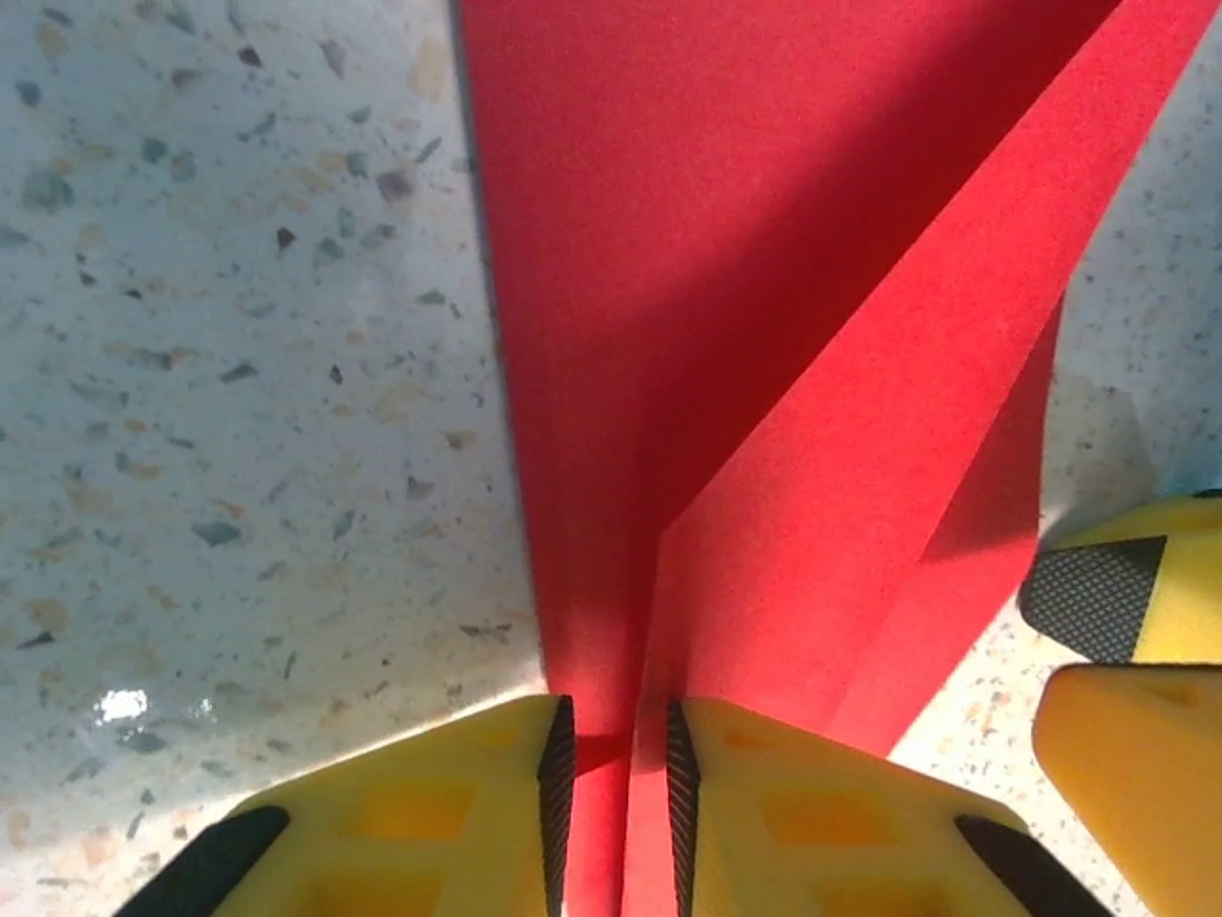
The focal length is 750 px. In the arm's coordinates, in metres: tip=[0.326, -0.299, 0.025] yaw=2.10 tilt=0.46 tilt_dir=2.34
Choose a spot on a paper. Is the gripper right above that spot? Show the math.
Paper: at (764, 287)
Going straight down, the gripper lands at: (587, 680)
Gap right in the picture ≈ 0.025 m
Gap up in the picture ≈ 0.051 m
Picture right, in the arm's axes = (cos(yaw), sin(yaw)) = (cos(2.10), sin(2.10)) = (-0.505, 0.863)
Picture up, in the arm's axes = (-sin(yaw), cos(yaw)) = (-0.863, -0.505)
Move = gap right * picture right + gap up * picture up = 0.025 * (-0.505, 0.863) + 0.051 * (-0.863, -0.505) = (-0.057, -0.004) m
Target = tip + move = (0.326, -0.299) + (-0.057, -0.004) = (0.269, -0.303) m
Length of the move = sqrt((-0.057)^2 + (-0.004)^2) = 0.057 m
Lined up (within 0.02 m)? 0.057 >= 0.02, so no
